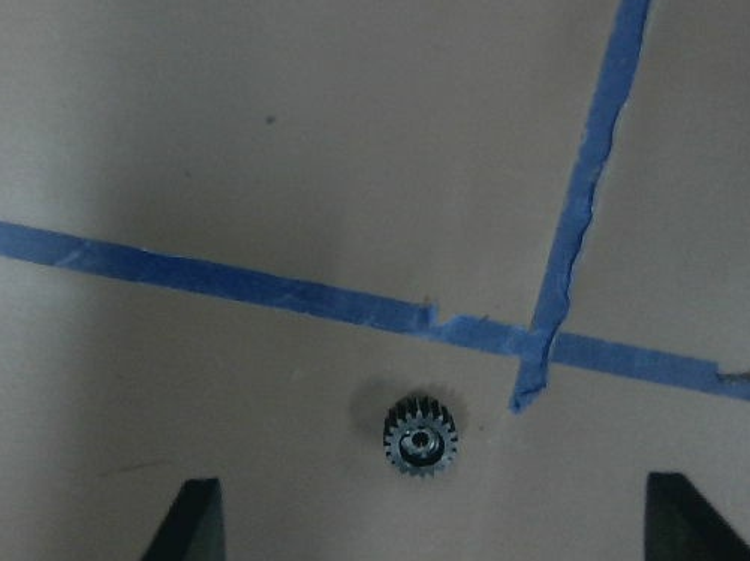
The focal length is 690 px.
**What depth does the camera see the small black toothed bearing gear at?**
8.0 inches

